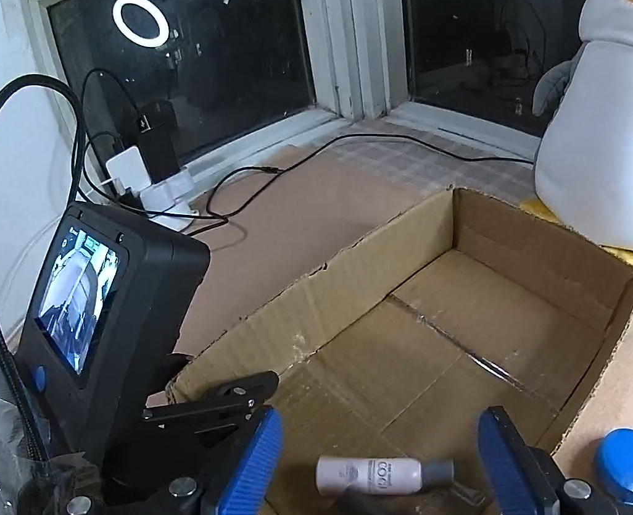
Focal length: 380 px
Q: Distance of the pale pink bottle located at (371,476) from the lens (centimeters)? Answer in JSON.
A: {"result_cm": 16}
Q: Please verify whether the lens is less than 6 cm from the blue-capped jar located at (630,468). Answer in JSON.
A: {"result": false}
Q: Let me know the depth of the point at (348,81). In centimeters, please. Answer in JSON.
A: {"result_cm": 57}
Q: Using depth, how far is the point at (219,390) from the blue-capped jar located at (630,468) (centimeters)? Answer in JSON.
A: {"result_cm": 24}
